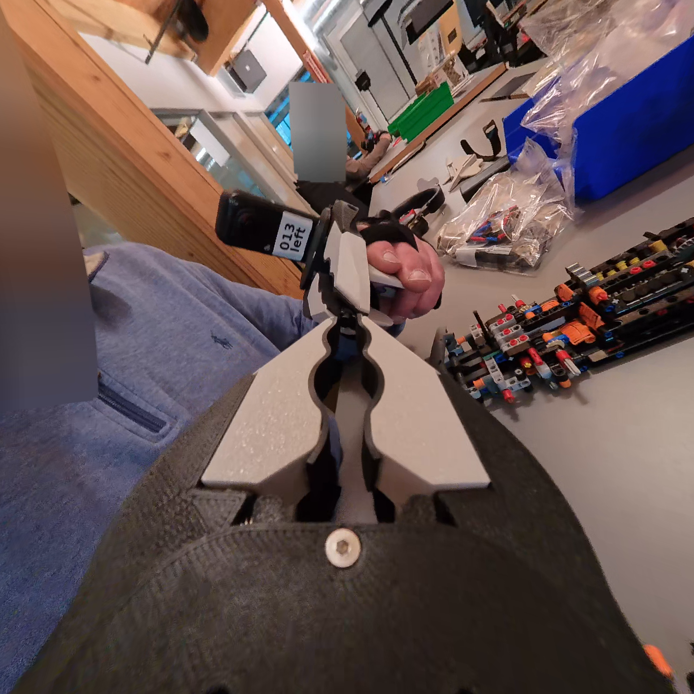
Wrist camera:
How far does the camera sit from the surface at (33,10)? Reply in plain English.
Approximately 0.479 m.

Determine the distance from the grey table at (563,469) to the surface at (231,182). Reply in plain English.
Roughly 4.415 m.

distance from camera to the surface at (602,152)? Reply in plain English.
The depth is 0.313 m.

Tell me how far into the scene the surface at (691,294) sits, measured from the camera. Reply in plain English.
Roughly 0.191 m.

